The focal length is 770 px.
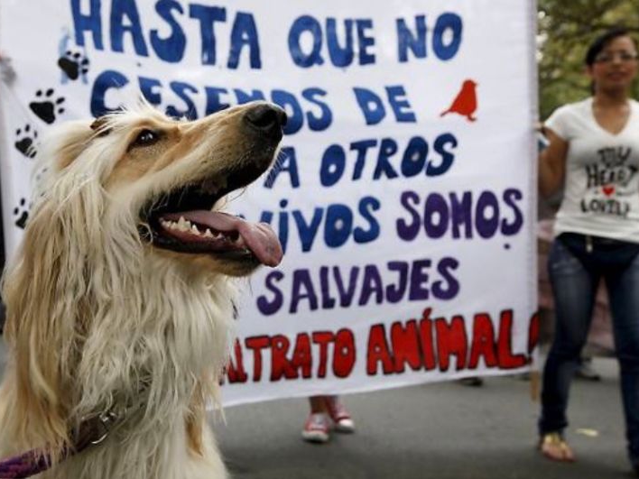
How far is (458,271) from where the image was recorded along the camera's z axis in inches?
150

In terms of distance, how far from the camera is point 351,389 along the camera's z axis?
12.3 feet

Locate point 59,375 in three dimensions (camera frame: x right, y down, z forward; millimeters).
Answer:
(-653, 342, 1948)

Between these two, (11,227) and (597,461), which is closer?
(11,227)

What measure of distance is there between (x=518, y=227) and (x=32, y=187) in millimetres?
2379

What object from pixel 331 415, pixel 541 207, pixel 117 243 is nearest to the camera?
pixel 117 243

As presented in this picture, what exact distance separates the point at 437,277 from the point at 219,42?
1.52 m

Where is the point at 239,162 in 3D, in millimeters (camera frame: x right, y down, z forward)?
(-215, -207, 2089)

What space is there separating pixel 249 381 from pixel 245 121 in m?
1.83

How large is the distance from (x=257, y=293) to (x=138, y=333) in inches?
62.9

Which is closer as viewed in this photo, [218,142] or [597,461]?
[218,142]

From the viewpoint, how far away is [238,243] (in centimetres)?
213

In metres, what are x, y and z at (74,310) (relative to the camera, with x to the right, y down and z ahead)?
(-0.62, 0.18, 1.95)

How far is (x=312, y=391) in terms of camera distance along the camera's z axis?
3704mm

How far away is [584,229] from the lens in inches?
147

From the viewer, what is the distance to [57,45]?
3197mm

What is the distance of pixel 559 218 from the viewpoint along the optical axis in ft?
12.7

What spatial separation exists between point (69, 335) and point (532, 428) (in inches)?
139

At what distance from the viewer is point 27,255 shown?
2.01 m

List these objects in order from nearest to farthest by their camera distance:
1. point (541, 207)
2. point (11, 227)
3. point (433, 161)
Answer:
point (11, 227), point (433, 161), point (541, 207)

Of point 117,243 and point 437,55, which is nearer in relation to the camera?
point 117,243

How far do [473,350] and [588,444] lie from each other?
118cm

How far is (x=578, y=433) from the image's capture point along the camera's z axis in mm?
4681
